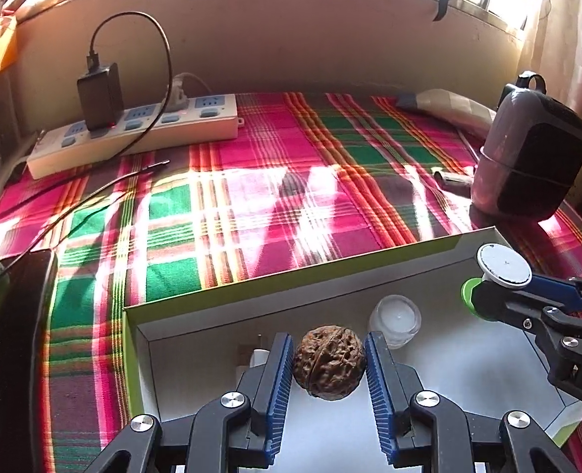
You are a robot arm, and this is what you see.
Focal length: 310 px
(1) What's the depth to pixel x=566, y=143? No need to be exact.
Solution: Estimated at 7 in.
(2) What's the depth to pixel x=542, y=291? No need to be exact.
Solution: Estimated at 5 in.
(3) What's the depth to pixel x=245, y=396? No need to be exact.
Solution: Estimated at 3 in.
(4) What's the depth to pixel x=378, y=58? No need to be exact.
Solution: Estimated at 17 in.
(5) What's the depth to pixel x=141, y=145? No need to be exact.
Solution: Estimated at 11 in.
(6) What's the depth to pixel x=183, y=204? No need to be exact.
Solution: Estimated at 9 in.
